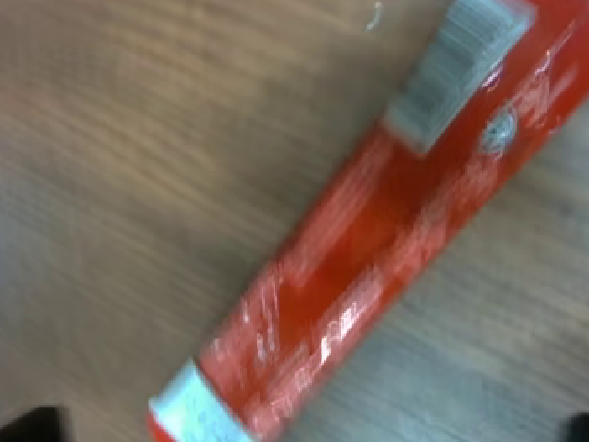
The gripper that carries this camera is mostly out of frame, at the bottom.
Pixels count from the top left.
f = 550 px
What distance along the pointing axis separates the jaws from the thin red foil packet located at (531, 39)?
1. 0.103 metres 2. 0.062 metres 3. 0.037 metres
3
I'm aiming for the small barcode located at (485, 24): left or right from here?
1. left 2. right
2
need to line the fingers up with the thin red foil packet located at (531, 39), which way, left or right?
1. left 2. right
2
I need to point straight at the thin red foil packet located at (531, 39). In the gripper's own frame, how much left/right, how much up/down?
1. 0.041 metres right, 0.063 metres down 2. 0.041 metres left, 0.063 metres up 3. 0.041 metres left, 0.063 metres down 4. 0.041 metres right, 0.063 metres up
4
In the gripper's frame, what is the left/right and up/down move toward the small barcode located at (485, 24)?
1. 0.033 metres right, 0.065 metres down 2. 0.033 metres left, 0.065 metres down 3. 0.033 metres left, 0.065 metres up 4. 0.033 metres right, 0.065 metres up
4
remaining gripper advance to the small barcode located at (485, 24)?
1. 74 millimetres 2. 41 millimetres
2
